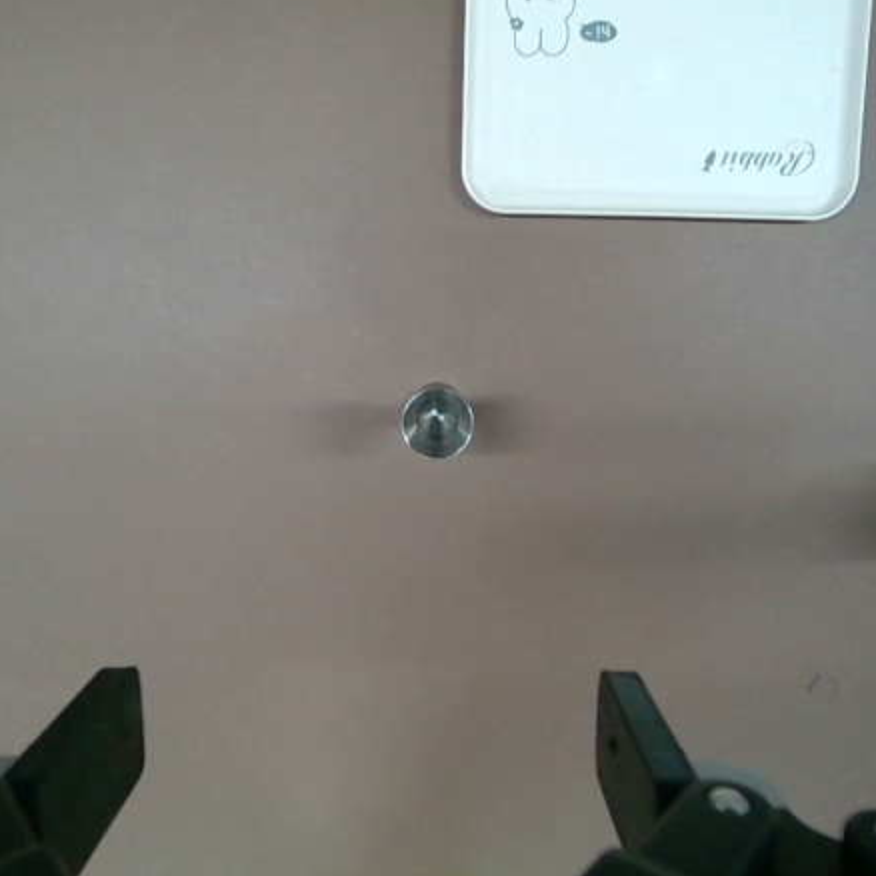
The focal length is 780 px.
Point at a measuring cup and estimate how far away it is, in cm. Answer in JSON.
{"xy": [435, 421], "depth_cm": 61.6}
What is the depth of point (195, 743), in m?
0.661
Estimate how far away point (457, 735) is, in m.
0.659
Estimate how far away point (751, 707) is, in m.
0.655
